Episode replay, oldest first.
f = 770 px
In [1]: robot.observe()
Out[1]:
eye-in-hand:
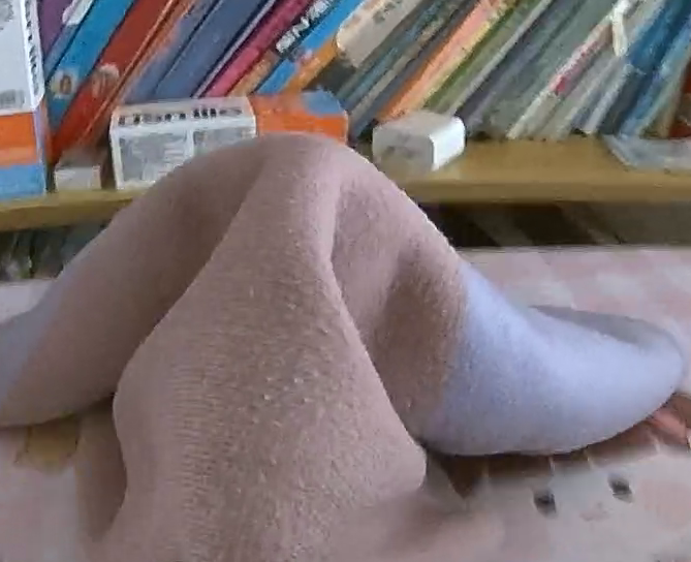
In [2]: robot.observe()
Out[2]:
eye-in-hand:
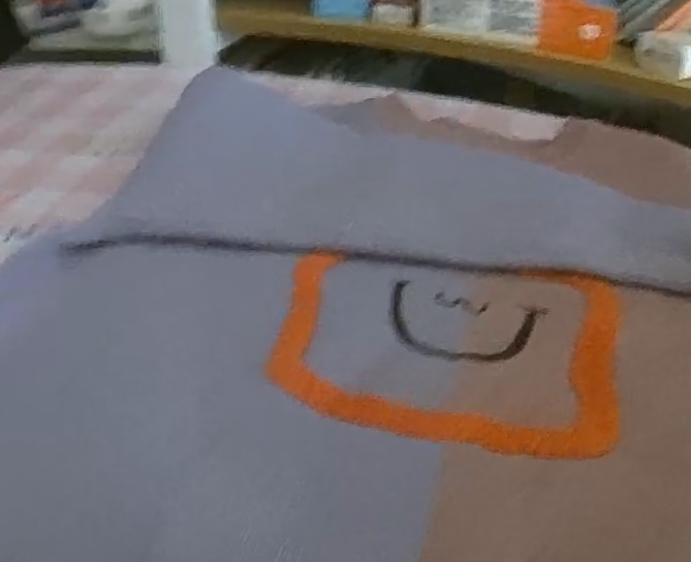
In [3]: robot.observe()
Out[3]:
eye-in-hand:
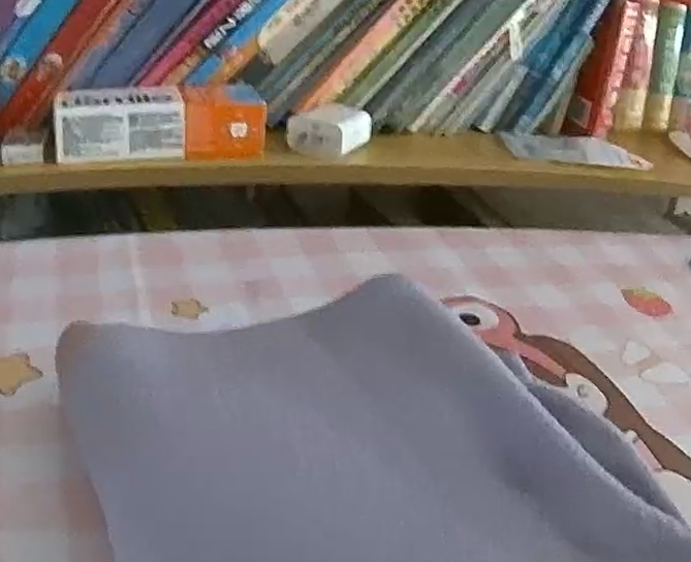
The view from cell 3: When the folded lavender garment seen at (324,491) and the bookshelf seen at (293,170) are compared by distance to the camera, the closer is the folded lavender garment.
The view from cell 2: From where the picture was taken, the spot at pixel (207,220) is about 37.1cm away.
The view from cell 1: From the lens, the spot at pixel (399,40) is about 52.4cm away.
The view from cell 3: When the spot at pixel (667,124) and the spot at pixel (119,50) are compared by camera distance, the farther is the spot at pixel (667,124).
